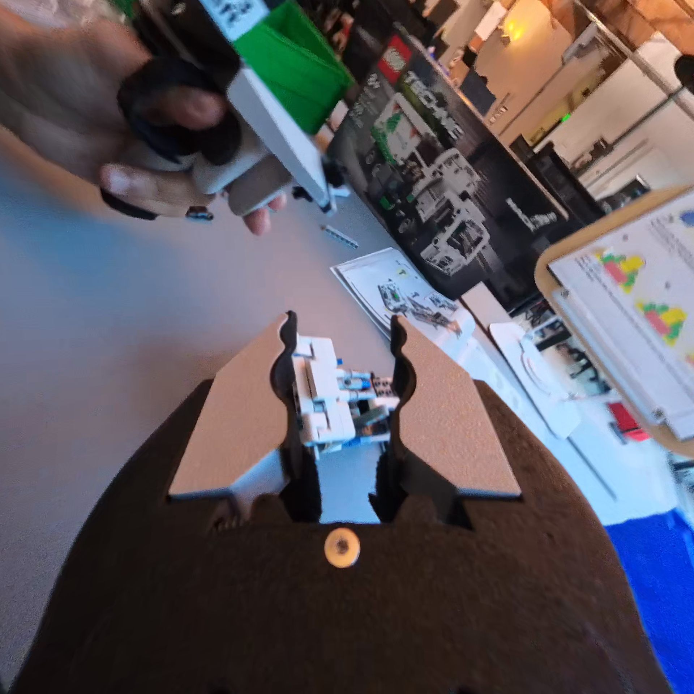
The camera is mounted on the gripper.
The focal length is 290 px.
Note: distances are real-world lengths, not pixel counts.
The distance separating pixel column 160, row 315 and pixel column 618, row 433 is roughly 167.2 in.
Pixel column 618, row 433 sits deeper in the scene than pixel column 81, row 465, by 115.0 in.
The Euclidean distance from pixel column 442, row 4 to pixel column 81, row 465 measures 232.7 in.
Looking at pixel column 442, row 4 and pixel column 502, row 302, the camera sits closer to pixel column 502, row 302.
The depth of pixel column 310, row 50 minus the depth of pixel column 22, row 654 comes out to 15.2 in.
